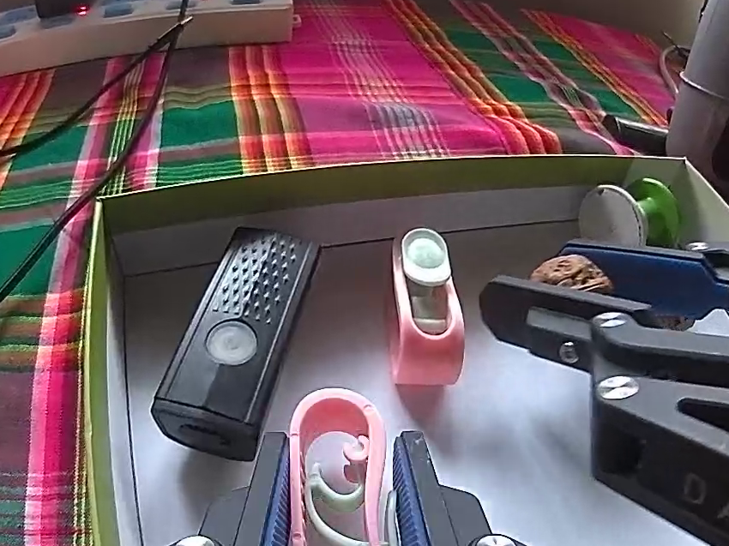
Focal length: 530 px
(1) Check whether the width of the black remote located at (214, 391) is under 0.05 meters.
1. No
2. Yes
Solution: 2
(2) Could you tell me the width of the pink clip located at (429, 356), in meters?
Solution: 0.018 meters.
